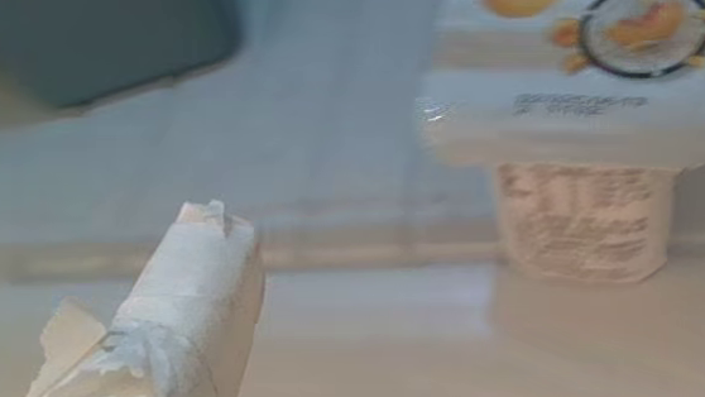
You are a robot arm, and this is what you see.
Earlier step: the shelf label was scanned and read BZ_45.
- between the spot at pixel 335,133 and the yogurt cup at 579,109 which is further from camera
- the spot at pixel 335,133
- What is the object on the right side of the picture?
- It is a yogurt-style cup with fruit pictured on its lid.
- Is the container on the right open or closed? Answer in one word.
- Closed
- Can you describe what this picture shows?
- A blurry close-up shows a food cup with fruit pictured on its lid at the right, a pale wrapped-looking object at the lower left and a dark object at the upper left, on a light surface.
- I want to know how far the spot at pixel 393,258 is from the camera. (Unit: centimeters)
- 23.7 cm
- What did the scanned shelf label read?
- It read BZ_45.
- distance from the spot at pixel 335,133 to the yogurt cup at 579,109? (Unit: centimeters)
- 11.2 cm
